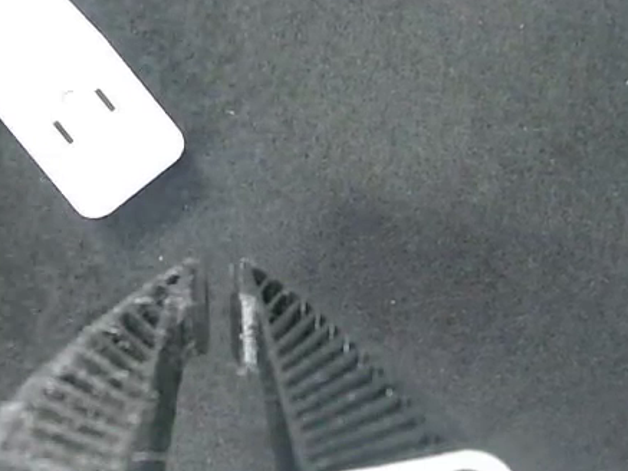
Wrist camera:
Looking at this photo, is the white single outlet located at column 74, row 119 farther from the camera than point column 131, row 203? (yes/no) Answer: No
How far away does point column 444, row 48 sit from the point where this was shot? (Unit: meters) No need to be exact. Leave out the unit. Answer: 0.18
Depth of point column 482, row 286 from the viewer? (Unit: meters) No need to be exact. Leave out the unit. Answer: 0.19
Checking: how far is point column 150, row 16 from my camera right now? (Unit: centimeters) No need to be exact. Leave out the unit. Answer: 17
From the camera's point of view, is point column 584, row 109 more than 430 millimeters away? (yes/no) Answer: No
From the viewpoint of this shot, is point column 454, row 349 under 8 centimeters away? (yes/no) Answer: No
